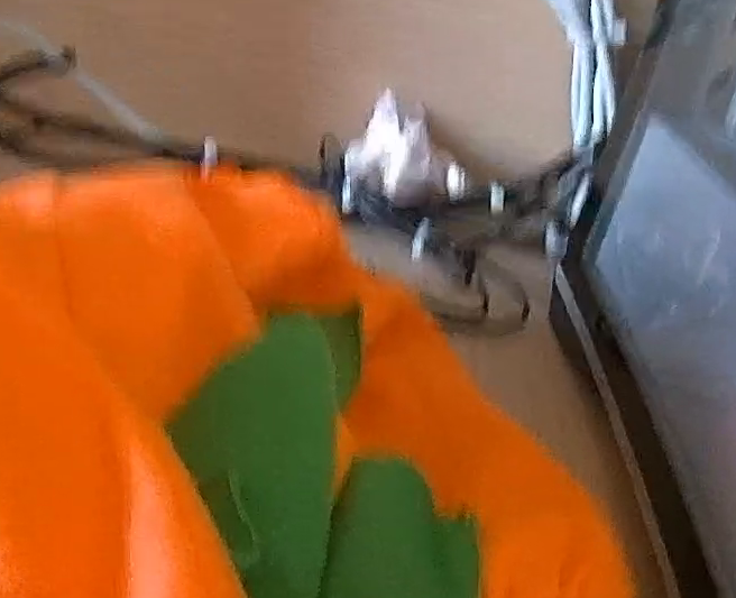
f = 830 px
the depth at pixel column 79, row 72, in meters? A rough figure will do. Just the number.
0.46

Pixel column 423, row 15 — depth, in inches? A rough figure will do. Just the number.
17

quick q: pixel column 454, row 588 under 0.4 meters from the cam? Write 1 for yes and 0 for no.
1

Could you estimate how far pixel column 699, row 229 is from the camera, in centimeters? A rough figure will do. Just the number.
31

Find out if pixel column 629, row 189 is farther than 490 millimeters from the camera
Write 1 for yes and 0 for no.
0

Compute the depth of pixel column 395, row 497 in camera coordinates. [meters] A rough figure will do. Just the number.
0.20

